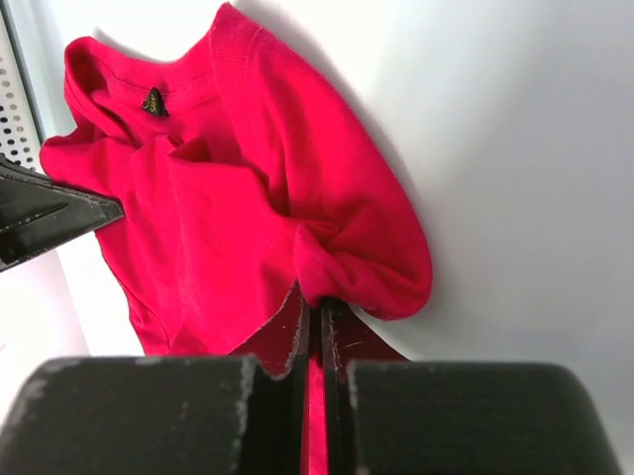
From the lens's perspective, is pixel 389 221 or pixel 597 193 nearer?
pixel 597 193

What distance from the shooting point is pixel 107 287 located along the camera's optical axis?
42.1 cm

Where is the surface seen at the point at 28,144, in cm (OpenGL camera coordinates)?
(-33.2, 10.8, -43.4)

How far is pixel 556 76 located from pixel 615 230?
0.036 m

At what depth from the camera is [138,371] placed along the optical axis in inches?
1.29

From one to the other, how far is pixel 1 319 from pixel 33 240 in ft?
1.717

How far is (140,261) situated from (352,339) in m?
0.238

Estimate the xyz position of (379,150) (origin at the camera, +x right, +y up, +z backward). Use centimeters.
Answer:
(1.8, 2.8, -12.0)

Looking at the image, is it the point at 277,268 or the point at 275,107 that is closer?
the point at 275,107

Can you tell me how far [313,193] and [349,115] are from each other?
2.9 centimetres

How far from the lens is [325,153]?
127mm

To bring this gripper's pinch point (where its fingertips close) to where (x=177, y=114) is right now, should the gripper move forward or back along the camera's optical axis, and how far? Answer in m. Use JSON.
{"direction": "forward", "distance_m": 0.042}

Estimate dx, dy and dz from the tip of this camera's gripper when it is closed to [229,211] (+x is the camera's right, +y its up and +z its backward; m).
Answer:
(-0.039, 0.030, -0.021)

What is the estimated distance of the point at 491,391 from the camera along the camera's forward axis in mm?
32

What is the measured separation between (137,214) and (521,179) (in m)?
0.234

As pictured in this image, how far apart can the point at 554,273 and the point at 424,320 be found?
0.044m

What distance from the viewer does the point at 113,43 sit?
0.234 metres

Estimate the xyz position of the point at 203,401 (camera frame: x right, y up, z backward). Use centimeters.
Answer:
(-1.0, -1.3, -3.1)

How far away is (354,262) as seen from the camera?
0.385ft

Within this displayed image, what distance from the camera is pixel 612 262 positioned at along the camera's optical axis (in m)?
0.086

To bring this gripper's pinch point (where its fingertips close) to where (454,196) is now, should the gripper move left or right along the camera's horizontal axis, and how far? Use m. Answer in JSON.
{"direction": "right", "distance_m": 0.038}

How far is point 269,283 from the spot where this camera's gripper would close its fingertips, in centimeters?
2.2

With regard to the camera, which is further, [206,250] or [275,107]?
[206,250]

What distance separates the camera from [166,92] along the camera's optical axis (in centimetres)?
19.3

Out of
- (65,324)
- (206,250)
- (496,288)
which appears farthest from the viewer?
(65,324)

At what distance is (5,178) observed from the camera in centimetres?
25.1

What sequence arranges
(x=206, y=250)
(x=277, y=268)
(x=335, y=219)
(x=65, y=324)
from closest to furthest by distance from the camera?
(x=335, y=219)
(x=277, y=268)
(x=206, y=250)
(x=65, y=324)
